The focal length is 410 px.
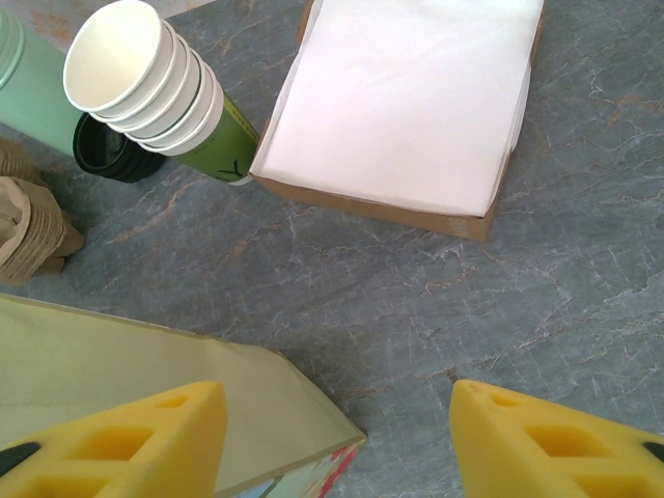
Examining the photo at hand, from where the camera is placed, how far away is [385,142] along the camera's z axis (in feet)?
1.100

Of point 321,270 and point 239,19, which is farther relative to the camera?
point 239,19

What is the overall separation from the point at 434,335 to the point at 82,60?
13.49 inches

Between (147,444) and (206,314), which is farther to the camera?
(206,314)

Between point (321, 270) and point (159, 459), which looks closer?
point (159, 459)

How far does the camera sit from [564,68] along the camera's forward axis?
0.346 meters

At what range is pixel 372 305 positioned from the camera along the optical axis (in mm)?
351

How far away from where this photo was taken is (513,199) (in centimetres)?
33.4

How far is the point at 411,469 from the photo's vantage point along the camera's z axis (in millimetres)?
309

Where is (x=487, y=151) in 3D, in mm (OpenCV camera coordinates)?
(114, -71, 305)

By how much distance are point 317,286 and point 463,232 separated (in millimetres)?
137

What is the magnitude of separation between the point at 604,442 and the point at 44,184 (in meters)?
0.640

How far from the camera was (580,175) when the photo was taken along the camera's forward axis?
320 millimetres

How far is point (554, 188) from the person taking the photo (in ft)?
1.065

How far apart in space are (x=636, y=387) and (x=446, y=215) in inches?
6.83

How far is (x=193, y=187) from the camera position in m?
0.456

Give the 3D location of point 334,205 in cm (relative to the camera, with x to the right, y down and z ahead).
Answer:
(-0.1, -3.6, 37.3)

